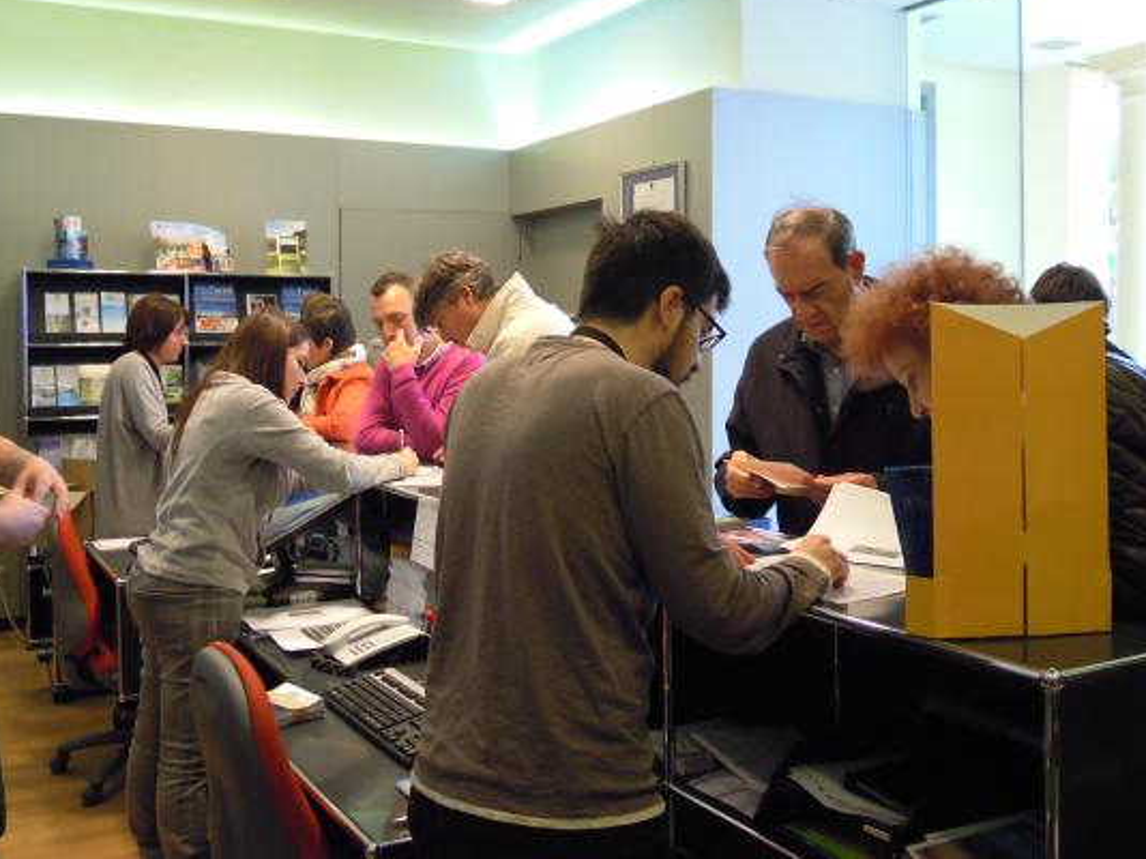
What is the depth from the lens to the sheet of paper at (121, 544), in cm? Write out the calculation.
Opposite edges: (91, 546), (141, 543)
Actual size across the line of sight ≈ 16.7 cm
Size in pixels = √((141 - 91)² + (546 - 543)²) = 50 px
Focal length ≈ 1170 px
Depth = focal length · actual size / size in pixels = 1170 · 16.7 / 50 = 390.8 cm
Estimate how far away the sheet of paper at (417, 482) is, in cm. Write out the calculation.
Opposite edges: (385, 487), (441, 487)
Actual size across the line of sight ≈ 13.1 cm
Size in pixels = 441 - 385 = 56 px
Depth = focal length · actual size / size in pixels = 1170 · 13.1 / 56 = 273.7 cm
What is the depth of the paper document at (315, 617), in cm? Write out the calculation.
Opposite edges: (244, 621), (369, 611)
Actual size across the line of sight ≈ 30.5 cm
Size in pixels = √((369 - 244)² + (621 - 611)²) = 125 px
Depth = focal length · actual size / size in pixels = 1170 · 30.5 / 125 = 285.5 cm
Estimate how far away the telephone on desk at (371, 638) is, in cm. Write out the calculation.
Opposite edges: (318, 658), (413, 622)
Actual size across the line of sight ≈ 22.2 cm
Size in pixels = √((413 - 318)² + (658 - 622)²) = 102 px
Depth = focal length · actual size / size in pixels = 1170 · 22.2 / 102 = 254.6 cm
